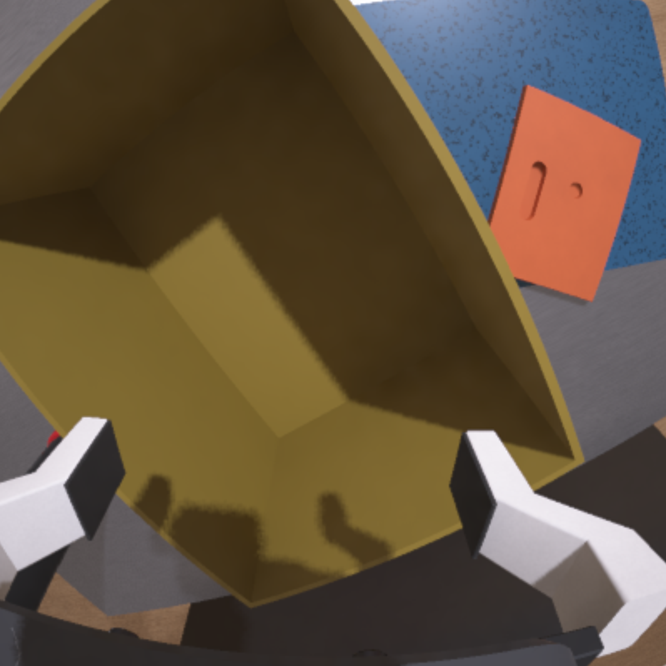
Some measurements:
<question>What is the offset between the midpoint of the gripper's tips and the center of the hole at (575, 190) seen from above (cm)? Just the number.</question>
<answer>23.6</answer>
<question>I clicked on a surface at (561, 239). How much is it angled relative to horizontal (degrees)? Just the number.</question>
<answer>0</answer>
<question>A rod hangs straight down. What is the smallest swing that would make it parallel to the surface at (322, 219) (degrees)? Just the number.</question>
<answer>90</answer>
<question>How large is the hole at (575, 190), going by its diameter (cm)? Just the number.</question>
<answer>1.5</answer>
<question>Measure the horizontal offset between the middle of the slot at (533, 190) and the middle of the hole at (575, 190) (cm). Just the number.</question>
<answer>4.3</answer>
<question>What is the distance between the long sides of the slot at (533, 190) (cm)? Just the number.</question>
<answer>1.5</answer>
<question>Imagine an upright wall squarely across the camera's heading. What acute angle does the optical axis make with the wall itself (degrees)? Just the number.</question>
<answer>22</answer>
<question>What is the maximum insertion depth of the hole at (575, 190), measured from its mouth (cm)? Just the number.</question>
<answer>0.5</answer>
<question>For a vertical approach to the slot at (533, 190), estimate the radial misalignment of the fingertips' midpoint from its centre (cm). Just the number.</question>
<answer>19.4</answer>
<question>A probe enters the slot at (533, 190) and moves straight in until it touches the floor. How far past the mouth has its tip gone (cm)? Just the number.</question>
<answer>0.8</answer>
